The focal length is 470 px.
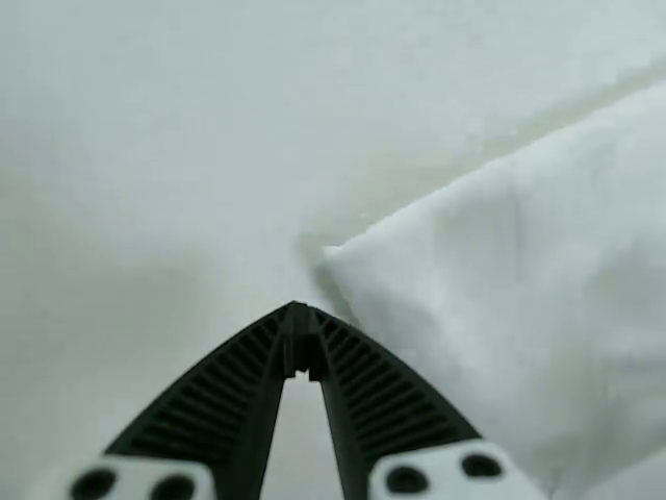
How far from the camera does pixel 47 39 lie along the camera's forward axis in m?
0.195

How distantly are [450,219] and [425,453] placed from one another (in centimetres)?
12.8

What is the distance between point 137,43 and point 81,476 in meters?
0.175

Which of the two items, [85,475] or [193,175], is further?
[193,175]

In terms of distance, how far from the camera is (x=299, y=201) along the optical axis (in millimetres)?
195

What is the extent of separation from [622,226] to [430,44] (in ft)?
0.347

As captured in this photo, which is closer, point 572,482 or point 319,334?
point 319,334

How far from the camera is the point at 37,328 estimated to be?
20.4 cm

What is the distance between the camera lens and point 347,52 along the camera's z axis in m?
0.189

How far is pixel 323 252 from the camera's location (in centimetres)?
19.6

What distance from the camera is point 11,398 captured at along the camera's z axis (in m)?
0.208

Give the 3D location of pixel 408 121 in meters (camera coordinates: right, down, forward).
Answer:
(0.031, -0.052, 0.190)

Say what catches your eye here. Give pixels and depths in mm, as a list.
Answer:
- white shirt (510, 311): 195 mm

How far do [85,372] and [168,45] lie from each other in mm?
143

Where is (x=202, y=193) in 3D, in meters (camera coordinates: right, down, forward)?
(-0.054, -0.024, 0.197)

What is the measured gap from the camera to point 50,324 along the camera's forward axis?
20.3 centimetres

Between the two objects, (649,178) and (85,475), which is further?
(649,178)

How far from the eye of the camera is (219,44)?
192 mm
